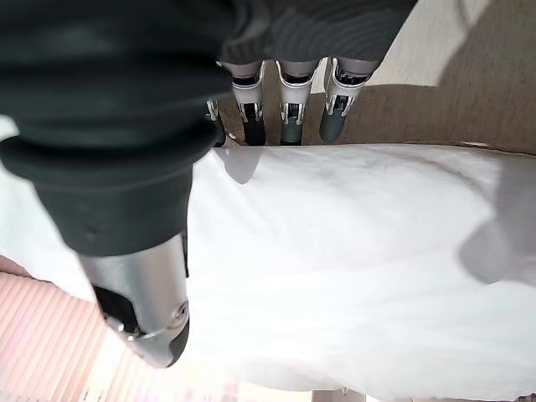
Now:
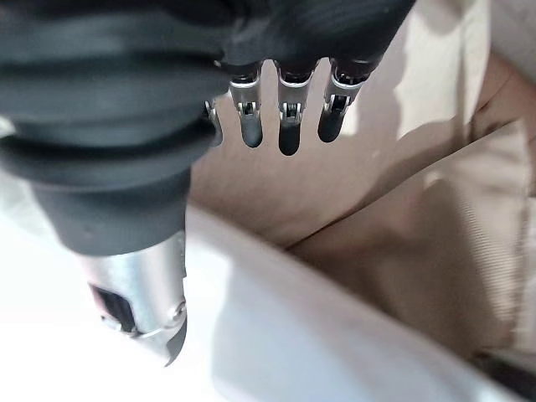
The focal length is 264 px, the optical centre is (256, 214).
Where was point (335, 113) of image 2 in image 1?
on the gripper
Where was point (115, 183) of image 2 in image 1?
on the gripper
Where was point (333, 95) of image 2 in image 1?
on the gripper
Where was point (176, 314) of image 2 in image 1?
on the gripper
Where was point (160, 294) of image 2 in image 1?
on the gripper
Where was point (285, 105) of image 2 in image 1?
on the gripper
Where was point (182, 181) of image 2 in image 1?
on the gripper
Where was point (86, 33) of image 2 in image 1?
on the gripper
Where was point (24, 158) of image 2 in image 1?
on the gripper
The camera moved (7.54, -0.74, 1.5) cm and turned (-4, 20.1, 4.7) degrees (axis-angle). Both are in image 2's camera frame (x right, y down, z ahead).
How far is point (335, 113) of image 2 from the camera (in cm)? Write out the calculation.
Same point in image 1: it moves with the camera, so can't triangulate
Estimated depth ~ 15.4 cm
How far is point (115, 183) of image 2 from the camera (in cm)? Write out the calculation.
Same point in image 1: it moves with the camera, so can't triangulate
Estimated depth ~ 5.2 cm
